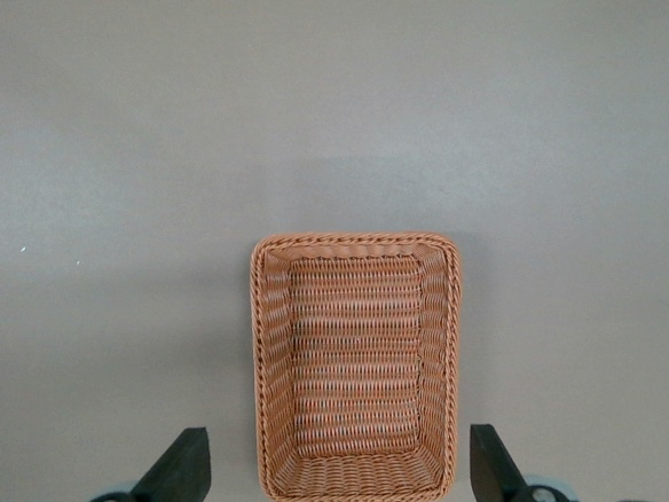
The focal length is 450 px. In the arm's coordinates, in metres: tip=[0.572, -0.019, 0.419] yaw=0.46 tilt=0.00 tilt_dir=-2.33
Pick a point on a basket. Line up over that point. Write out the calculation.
Basket: at (355, 311)
Going straight down, the gripper lands at: (358, 282)
Offset right in the image ≈ -0.004 m
Offset up in the image ≈ -0.036 m
Image right, in the arm's axes = (cos(yaw), sin(yaw)) = (cos(0.46), sin(0.46)) = (0.896, 0.444)
Image up, in the arm's axes = (-sin(yaw), cos(yaw)) = (-0.444, 0.896)
Move = offset right * image right + offset up * image up = -0.004 * (0.896, 0.444) + (-0.036) * (-0.444, 0.896) = (0.012, -0.034) m
Target = tip + move = (0.572, -0.019) + (0.012, -0.034) = (0.584, -0.053) m
Length of the move = sqrt(0.012^2 + (-0.034)^2) = 0.036 m
Lined up to begin with (within 0.02 m)? 0.036 >= 0.02, so no
